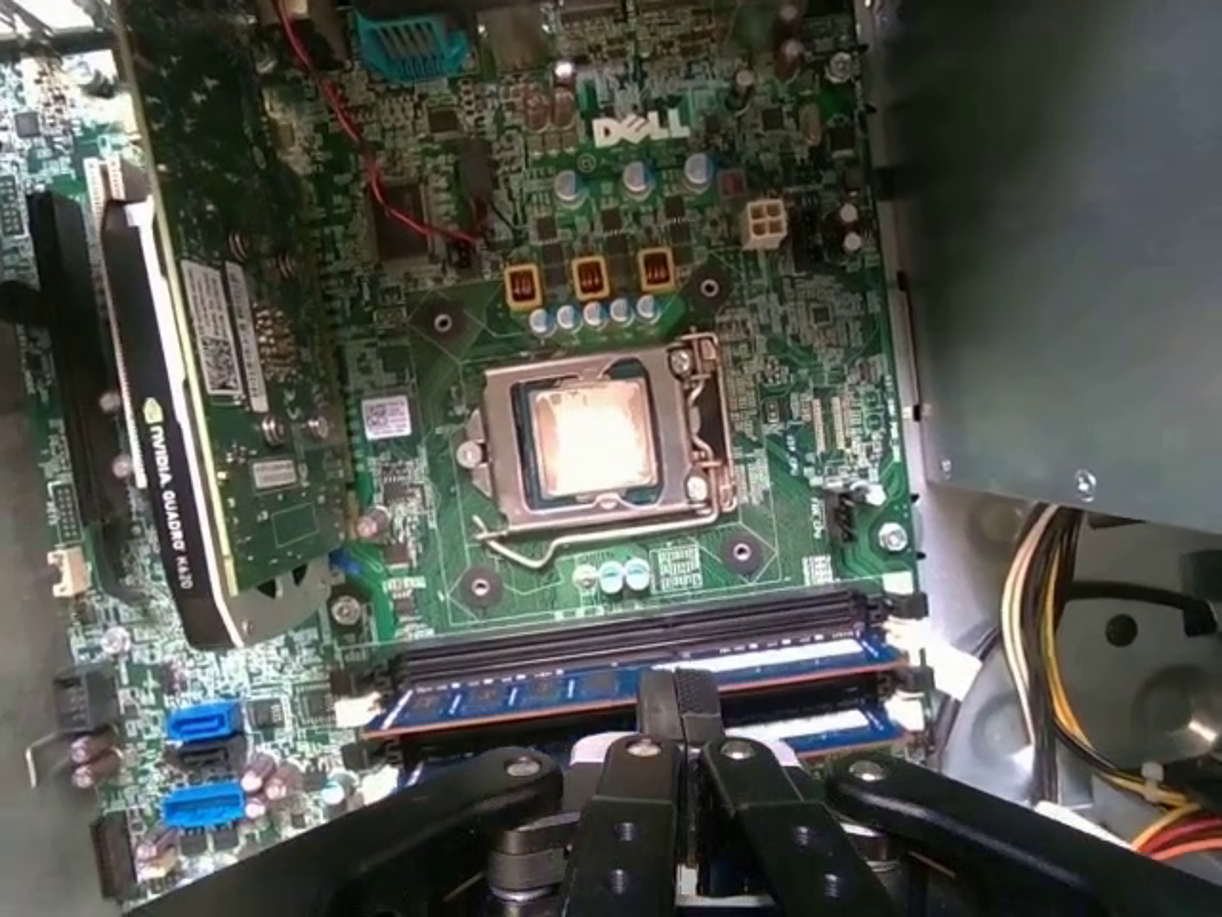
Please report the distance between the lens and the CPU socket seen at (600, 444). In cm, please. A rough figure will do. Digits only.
21

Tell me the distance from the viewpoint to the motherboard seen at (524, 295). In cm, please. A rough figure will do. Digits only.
21

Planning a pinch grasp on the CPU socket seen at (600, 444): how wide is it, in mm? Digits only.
52

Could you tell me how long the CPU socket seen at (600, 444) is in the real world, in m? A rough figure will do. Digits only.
0.07

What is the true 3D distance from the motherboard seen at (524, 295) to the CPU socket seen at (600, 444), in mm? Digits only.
46

